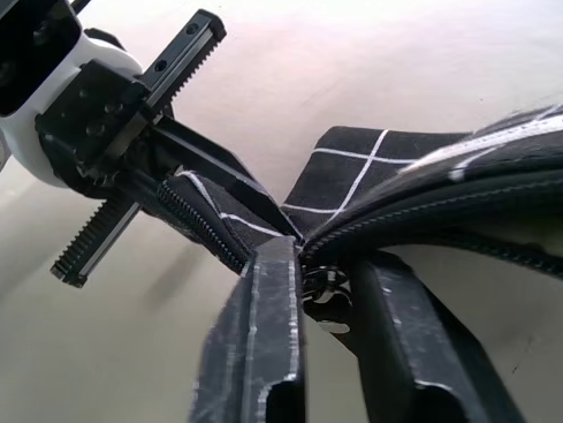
Point 86,369 sits 21.6 centimeters from the camera.
From the viewpoint of this photo, point 39,13 is 13.3 centimeters away.
From the viewpoint of this photo, point 31,87 is 14.7 centimeters away.
